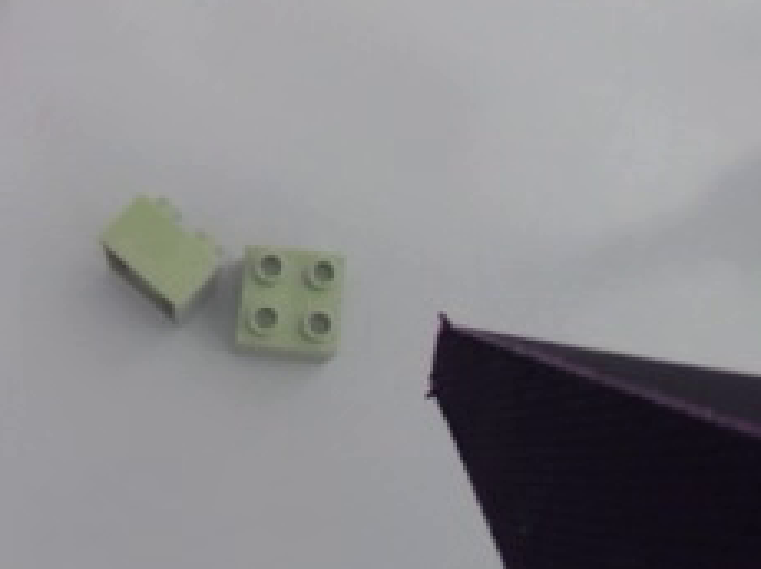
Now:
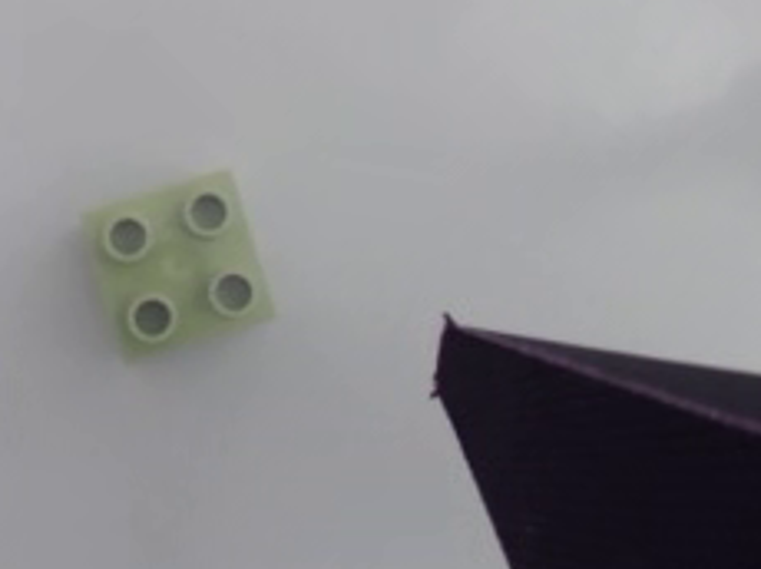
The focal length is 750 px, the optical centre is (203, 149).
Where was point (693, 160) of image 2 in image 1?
[665, 252]
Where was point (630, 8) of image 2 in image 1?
[608, 148]
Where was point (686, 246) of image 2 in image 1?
[666, 315]
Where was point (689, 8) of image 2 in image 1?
[655, 140]
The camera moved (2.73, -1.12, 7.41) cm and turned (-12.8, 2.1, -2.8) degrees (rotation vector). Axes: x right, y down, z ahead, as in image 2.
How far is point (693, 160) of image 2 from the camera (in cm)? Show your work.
Same point in image 1: (665, 252)
Lens distortion: too large to triangulate
Estimated depth ~ 17.7 cm
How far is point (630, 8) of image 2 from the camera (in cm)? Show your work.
Same point in image 1: (608, 148)
Lens distortion: too large to triangulate
Estimated depth ~ 18.4 cm
